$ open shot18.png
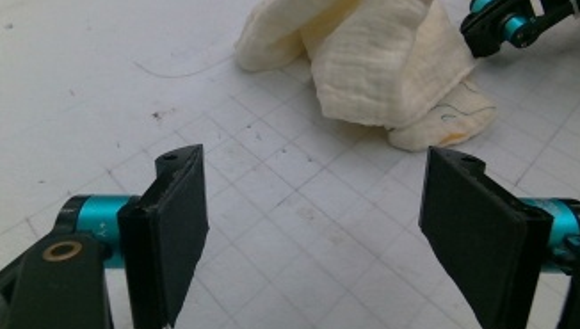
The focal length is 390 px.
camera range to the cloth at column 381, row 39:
18.7 cm.
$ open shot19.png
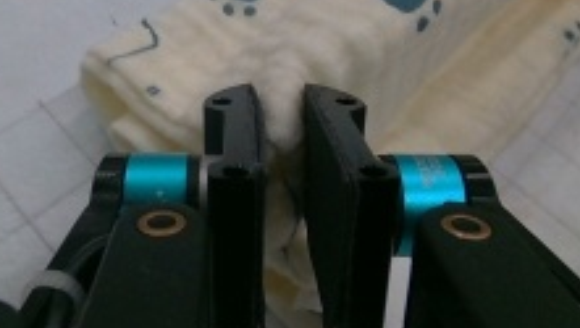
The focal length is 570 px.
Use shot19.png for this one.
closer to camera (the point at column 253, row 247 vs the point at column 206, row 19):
The point at column 253, row 247.
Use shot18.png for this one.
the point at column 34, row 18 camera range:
27.5 cm.
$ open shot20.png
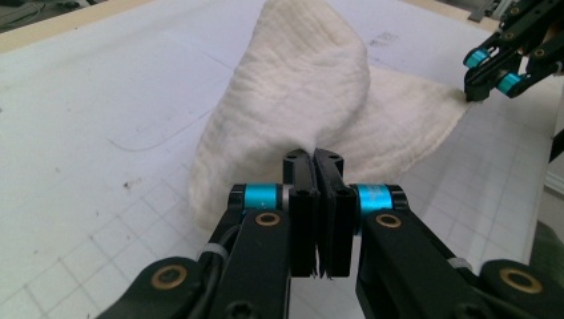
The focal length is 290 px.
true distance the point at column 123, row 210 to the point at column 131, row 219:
1.1 cm.
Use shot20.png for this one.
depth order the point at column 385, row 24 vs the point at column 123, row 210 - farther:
The point at column 385, row 24.
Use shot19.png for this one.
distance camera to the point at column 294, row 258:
9.7 cm.
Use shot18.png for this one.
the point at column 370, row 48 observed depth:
18.8 cm.
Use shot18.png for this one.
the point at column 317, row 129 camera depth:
21.2 cm.
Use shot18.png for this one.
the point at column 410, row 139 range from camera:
20.3 cm.
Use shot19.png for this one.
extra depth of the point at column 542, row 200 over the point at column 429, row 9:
2.9 cm.
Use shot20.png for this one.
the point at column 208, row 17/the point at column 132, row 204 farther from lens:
The point at column 208, row 17.
